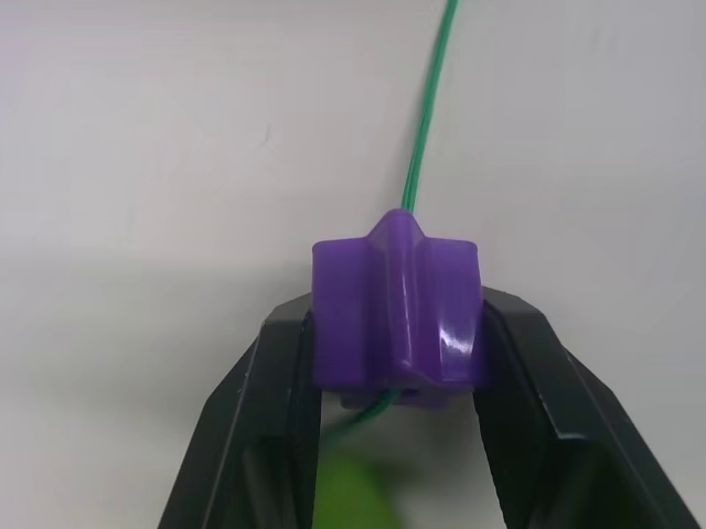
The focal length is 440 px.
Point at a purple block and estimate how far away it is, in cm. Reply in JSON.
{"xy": [398, 297], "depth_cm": 7.1}
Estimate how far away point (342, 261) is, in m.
0.083
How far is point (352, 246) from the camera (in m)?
0.084
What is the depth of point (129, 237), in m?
0.114
